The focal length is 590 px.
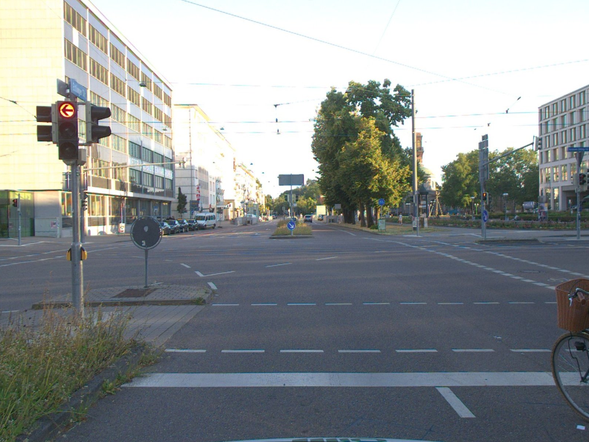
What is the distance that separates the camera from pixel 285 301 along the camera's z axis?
37.4 feet

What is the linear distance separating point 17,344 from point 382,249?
20612mm

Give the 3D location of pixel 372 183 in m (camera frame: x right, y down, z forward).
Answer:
(7.74, -3.58, 58.70)

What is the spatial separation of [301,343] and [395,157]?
183 feet

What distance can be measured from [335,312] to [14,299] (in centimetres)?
725

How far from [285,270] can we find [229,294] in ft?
17.2

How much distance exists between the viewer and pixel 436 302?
1110cm

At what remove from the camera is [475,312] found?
390 inches

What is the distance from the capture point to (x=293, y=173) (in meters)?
47.2

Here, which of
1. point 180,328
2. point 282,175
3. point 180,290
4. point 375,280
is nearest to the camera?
point 180,328

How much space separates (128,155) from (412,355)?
72.0 metres

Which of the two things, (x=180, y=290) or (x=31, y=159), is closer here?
(x=180, y=290)

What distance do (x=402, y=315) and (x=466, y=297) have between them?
2603mm

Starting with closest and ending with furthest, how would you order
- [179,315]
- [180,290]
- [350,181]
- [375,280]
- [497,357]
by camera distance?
[497,357]
[179,315]
[180,290]
[375,280]
[350,181]

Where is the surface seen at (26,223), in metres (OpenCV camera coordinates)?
(-23.42, 0.23, 52.59)

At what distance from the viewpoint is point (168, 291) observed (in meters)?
12.1

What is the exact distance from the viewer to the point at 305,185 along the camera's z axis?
47.3 m

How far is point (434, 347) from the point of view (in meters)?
7.25

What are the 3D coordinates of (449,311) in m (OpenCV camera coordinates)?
(2.66, 1.47, 10.15)

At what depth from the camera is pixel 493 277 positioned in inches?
593

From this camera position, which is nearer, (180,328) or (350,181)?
(180,328)

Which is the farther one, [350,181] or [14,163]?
[350,181]

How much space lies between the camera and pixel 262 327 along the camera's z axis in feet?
28.4
